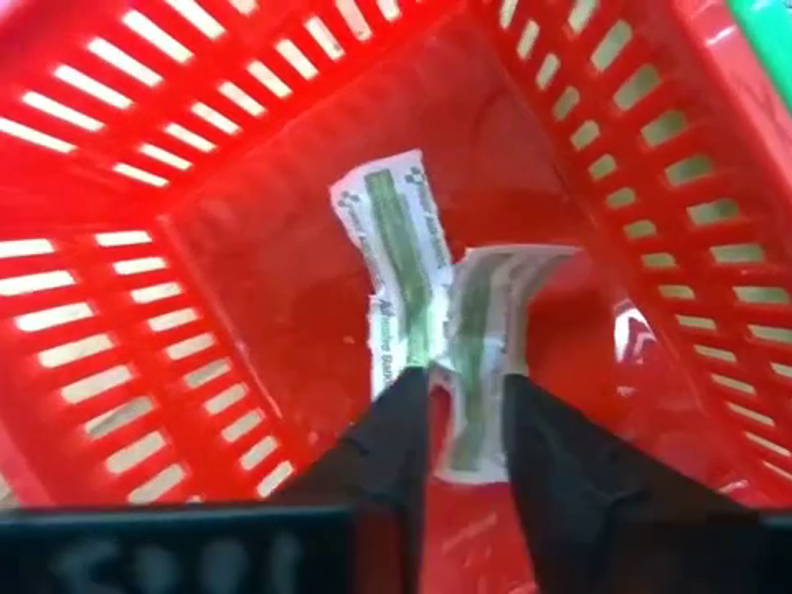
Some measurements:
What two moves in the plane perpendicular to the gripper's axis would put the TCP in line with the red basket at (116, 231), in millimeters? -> 76 mm left / 30 mm up
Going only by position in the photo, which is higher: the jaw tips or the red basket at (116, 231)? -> the red basket at (116, 231)
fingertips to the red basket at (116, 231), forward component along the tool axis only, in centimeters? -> ~1.7 cm
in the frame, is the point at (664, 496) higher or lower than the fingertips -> lower
